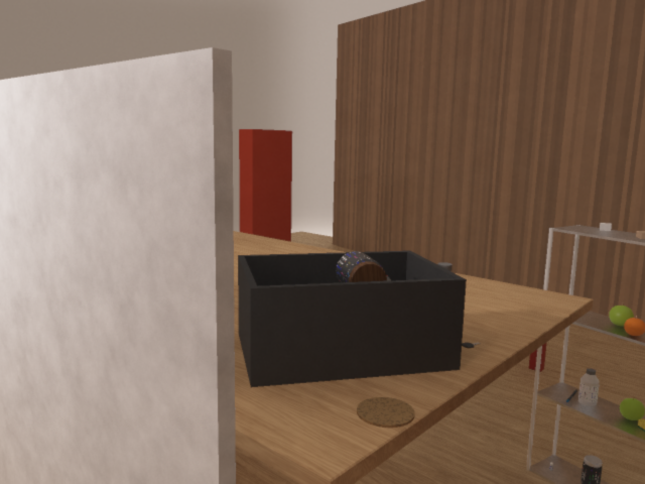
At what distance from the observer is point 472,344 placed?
1106mm

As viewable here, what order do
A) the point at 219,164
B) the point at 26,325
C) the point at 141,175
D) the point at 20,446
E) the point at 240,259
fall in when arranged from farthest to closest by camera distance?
the point at 240,259
the point at 20,446
the point at 26,325
the point at 141,175
the point at 219,164

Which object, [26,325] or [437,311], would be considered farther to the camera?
[437,311]

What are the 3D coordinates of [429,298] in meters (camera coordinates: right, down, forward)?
(0.188, 0.100, 0.946)

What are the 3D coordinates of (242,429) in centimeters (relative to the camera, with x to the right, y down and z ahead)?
(-11.4, 26.6, 77.1)

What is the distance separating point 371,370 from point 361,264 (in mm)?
193

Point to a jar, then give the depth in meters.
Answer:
(359, 268), 1.007 meters

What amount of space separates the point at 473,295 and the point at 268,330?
0.769 meters

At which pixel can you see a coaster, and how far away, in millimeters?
(385, 412), 816 millimeters

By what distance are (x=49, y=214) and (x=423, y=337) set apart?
0.623 metres

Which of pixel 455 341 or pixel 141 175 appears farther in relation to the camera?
pixel 455 341

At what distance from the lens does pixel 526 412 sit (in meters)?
2.492

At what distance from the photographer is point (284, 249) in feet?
6.732

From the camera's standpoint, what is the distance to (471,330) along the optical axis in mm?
1200

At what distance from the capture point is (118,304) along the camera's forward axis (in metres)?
0.592

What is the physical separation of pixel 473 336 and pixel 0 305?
0.889 metres

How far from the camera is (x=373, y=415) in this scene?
0.806 meters

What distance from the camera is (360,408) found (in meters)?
0.827

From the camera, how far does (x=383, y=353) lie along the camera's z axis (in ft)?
3.100
